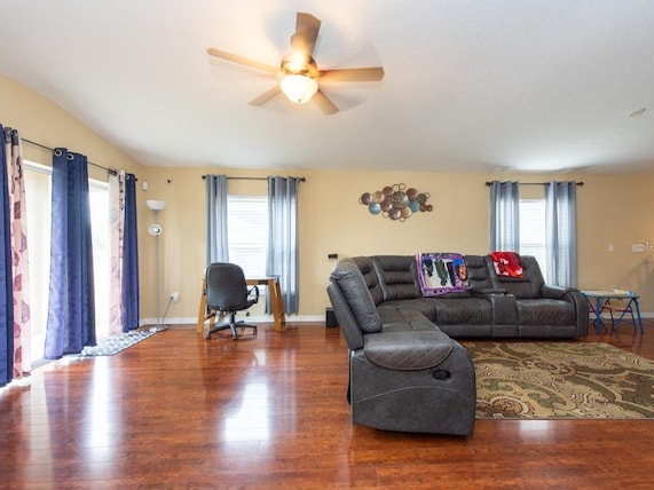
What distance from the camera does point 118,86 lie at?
2.71 m

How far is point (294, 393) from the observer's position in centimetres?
230

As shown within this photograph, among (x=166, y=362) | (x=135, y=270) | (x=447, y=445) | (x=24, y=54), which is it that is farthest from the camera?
(x=135, y=270)

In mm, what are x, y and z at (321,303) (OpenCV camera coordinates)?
(-77, 936, 4652)

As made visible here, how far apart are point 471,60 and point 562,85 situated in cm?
102

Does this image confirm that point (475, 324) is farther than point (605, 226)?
No

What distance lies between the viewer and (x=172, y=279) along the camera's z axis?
4600 mm

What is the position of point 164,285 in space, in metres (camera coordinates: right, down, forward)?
(-2.47, 0.62, 4.59)

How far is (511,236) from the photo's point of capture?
4.54 meters

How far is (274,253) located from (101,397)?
2.60 meters

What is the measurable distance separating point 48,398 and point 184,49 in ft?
9.27

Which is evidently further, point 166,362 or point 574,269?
point 574,269

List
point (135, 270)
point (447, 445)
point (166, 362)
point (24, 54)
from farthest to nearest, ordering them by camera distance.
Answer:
point (135, 270), point (166, 362), point (24, 54), point (447, 445)

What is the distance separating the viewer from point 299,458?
1.60 metres

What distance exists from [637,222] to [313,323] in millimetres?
5512

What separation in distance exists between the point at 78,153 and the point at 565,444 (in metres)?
4.75

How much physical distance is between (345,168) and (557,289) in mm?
3385

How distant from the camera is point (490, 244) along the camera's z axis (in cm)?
461

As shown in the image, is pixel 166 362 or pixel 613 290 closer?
pixel 166 362

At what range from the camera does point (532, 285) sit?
13.1 feet

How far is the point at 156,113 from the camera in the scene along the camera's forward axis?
3156 mm

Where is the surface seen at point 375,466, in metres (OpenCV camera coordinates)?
(0.26, 1.16, 1.52)

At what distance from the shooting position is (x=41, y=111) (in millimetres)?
2876
